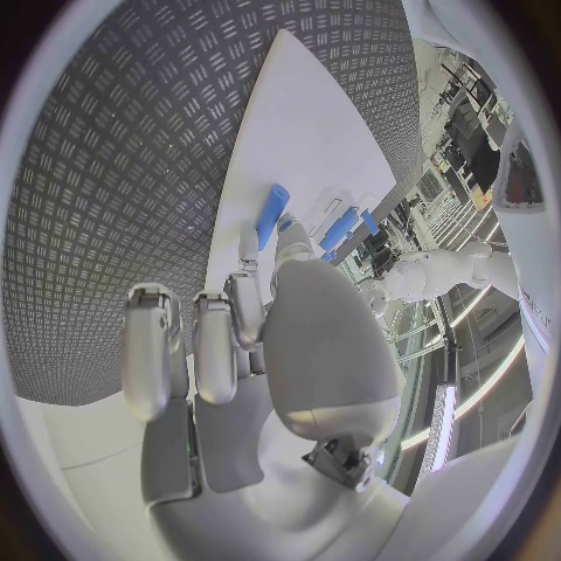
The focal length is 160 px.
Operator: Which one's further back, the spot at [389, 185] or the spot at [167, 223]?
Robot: My answer is the spot at [389, 185].
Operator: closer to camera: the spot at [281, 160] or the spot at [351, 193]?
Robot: It's the spot at [281, 160].
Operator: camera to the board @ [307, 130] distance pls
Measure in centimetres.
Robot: That's 8.5cm.
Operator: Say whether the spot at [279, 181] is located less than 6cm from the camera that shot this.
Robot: no
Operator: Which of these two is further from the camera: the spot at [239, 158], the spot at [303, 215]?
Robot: The farther one is the spot at [303, 215].
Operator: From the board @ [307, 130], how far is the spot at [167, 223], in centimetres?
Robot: Looks like 10.4cm.
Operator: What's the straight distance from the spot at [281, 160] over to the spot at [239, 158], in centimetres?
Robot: It's about 3.1cm.
